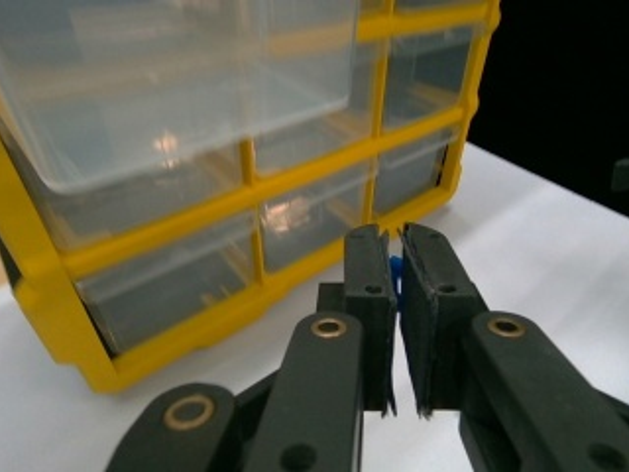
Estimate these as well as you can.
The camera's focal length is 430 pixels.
- camera to pixel (380, 20) distance pls
- 28.9 cm.
- In terms of distance to the camera, which is greater: pixel (425, 329) or pixel (10, 146)?
- Pixel (10, 146).
- How far does pixel (417, 142) lie from the point of view of this shot?
- 38.7 cm.
- Estimate the true distance between pixel (417, 142) and pixel (185, 319).
- 24.9 cm.
- I need the actual distance from pixel (244, 93) to pixel (425, 329), not the on-screen one.
- 10.9 cm.
- what depth is pixel (244, 93) at
- 15.2 cm.
- Could you figure out which of pixel (185, 319) and pixel (445, 313) is farther away?
- Pixel (185, 319).
